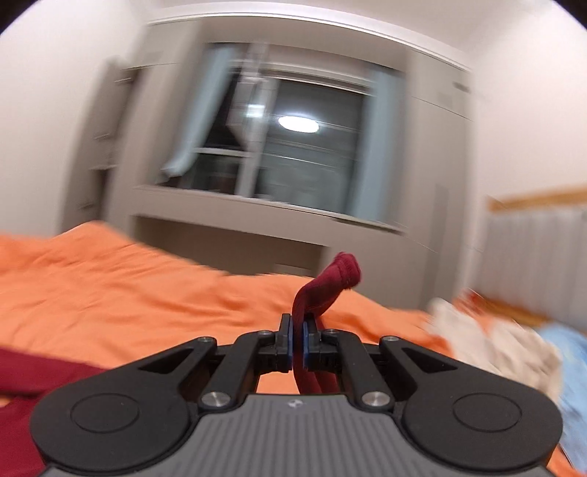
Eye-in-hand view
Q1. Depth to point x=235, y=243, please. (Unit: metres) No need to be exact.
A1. 1.8 meters

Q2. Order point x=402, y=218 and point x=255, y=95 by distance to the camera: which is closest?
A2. point x=402, y=218

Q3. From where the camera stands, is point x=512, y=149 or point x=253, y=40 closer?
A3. point x=512, y=149

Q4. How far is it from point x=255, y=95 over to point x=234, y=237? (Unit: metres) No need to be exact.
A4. 1.3 meters

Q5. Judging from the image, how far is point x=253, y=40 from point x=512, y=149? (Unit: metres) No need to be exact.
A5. 2.4 meters

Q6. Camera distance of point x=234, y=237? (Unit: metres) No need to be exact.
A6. 1.8 meters

